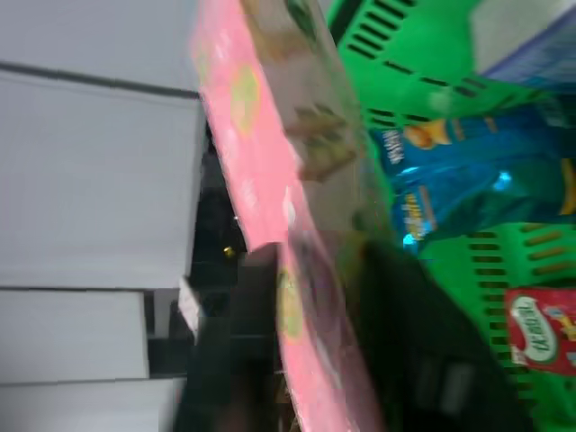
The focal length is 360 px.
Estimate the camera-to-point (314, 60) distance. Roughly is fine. 4 inches.
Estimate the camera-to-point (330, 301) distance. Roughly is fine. 3 inches.
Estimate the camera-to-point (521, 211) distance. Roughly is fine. 9 inches.
